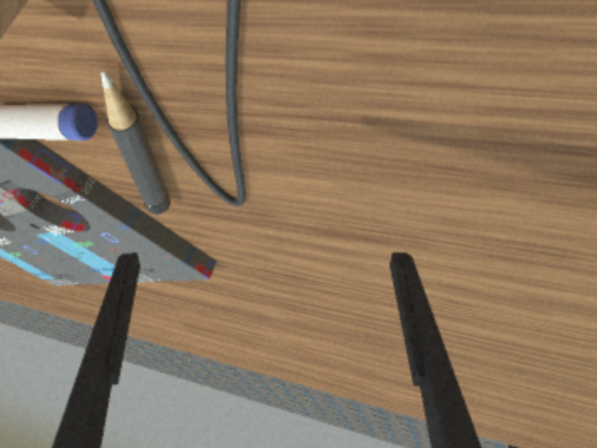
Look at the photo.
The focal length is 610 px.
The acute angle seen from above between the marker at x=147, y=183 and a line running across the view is 90°.
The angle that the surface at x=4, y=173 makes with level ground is 0°.
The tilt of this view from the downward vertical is 65°.
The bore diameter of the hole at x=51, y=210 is 4.8 cm.
